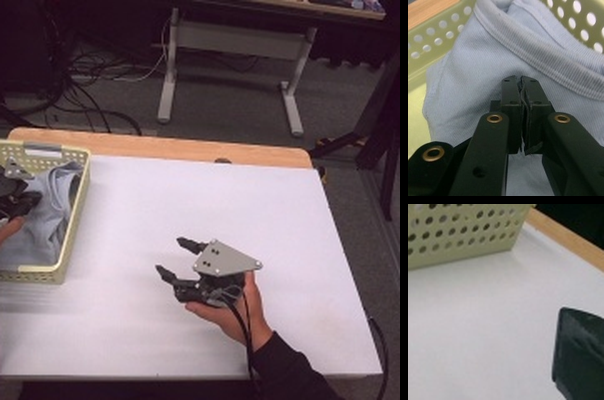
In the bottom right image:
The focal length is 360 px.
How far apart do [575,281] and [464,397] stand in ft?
0.717

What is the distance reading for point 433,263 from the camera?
35.4 cm

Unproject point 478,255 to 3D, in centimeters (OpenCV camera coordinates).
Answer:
(-3.1, -5.2, 39.7)

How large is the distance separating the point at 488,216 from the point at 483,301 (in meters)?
0.090

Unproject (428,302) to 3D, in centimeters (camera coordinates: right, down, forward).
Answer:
(-6.9, 0.1, 30.8)

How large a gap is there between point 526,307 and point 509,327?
0.038 metres

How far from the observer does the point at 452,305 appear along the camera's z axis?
31.6cm

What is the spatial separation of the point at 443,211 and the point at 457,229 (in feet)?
0.107

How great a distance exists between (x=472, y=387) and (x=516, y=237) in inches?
8.66

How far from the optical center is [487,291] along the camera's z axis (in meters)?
0.349

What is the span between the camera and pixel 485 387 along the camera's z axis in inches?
10.01

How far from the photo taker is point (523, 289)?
37.1 centimetres

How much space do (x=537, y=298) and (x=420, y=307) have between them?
4.87 inches

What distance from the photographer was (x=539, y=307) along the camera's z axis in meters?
0.354

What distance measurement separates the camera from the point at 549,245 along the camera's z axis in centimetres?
46.9

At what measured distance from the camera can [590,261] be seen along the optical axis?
50.2 centimetres

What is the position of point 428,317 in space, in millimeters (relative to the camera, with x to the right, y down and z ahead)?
(-65, 13, 292)

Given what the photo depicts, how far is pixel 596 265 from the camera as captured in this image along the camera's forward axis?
1.646 feet
